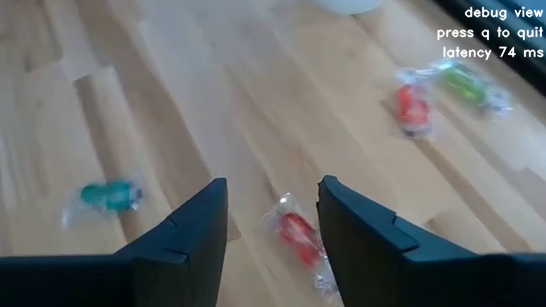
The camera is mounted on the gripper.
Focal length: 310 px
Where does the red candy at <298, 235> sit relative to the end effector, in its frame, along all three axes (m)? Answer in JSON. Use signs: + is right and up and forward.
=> {"right_m": 0.032, "up_m": -0.108, "forward_m": 0.112}
